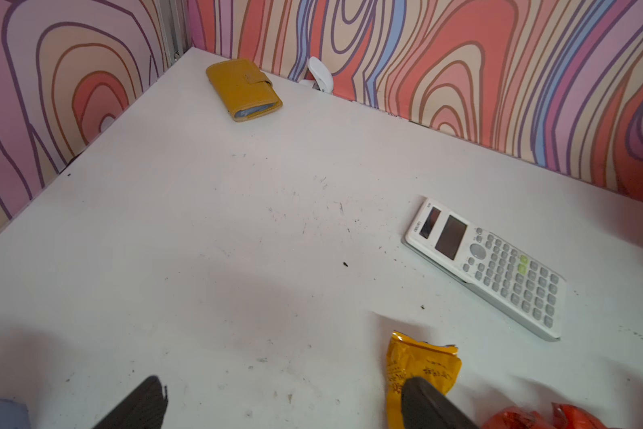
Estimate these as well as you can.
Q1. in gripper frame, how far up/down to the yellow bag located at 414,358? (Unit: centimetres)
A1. 8.5 centimetres down

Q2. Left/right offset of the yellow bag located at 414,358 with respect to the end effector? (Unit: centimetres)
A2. 10.4 centimetres to the right

